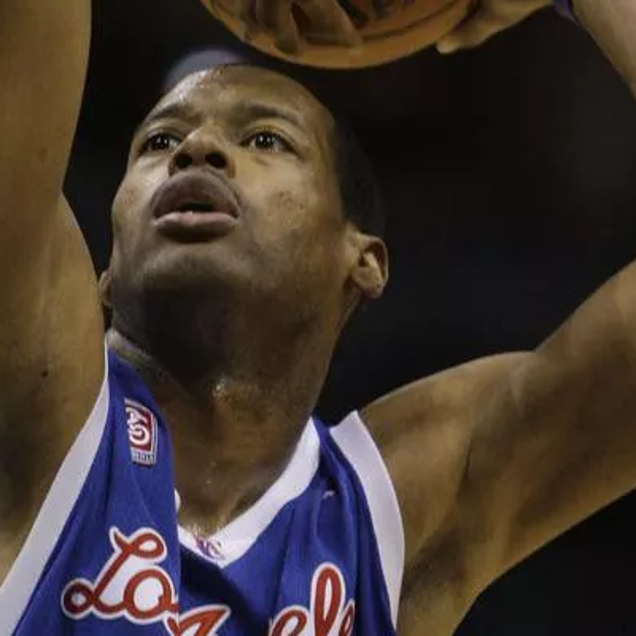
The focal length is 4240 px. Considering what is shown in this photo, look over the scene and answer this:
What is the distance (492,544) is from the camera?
20.2ft

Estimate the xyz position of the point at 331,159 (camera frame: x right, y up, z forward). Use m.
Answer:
(0.02, 0.23, 6.20)

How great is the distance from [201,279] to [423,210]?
11900 mm

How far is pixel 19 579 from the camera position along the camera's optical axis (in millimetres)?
4852

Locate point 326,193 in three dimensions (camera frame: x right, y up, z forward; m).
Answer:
(0.01, 0.18, 6.12)

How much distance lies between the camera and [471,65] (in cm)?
1823

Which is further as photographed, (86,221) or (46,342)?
(86,221)

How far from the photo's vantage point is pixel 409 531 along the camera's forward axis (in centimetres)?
599

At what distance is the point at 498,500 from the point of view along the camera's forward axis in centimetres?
611

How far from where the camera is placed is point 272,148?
19.9 ft

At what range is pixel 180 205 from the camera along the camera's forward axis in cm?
575

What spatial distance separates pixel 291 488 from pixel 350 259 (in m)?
0.51

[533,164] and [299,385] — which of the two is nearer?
[299,385]

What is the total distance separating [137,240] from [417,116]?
12.2 m

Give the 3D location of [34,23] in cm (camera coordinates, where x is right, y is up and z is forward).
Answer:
(-32, 33, 471)

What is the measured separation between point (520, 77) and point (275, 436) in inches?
485

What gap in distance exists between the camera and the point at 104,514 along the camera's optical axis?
16.5ft

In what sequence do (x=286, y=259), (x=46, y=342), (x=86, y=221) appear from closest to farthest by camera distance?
(x=46, y=342) < (x=286, y=259) < (x=86, y=221)

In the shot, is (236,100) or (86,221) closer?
(236,100)

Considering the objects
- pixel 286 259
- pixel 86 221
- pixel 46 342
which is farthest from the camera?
pixel 86 221

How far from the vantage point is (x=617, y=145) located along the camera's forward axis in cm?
1791

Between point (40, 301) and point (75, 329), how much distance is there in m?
0.11

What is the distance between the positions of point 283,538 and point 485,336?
1092cm
